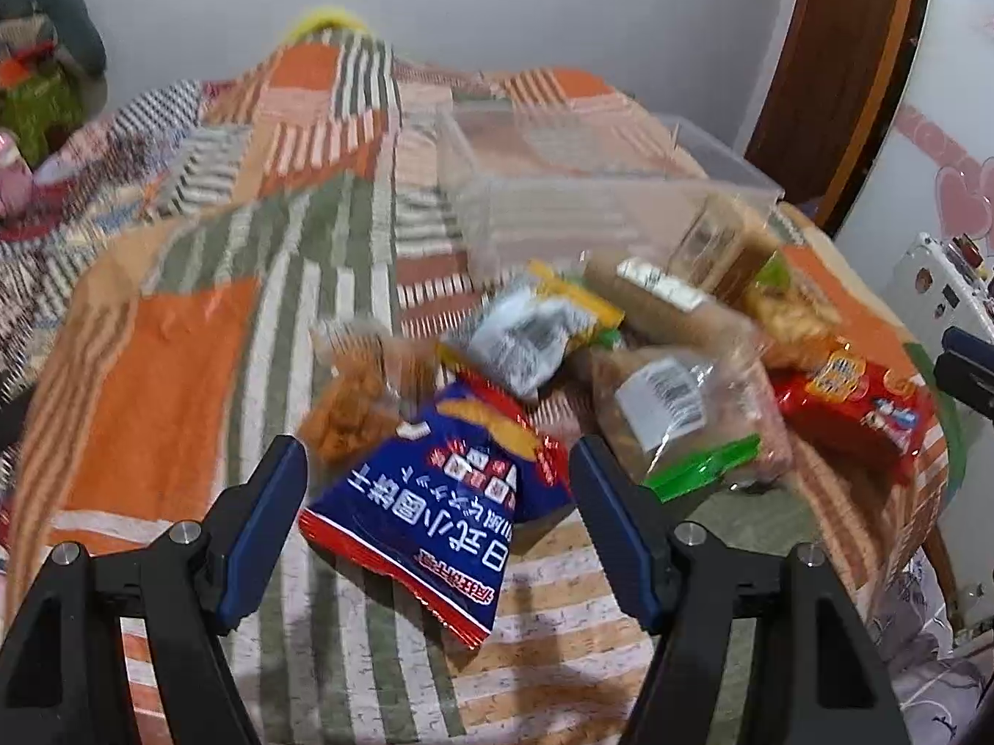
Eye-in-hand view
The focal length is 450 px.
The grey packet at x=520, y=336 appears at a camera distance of 8.5 inches.
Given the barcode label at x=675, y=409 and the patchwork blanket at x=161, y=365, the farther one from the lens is the patchwork blanket.
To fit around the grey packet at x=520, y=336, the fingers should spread 1.9 inches.
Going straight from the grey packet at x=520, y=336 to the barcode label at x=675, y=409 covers 3.3 inches.
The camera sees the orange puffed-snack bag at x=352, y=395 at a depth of 7.4 inches.
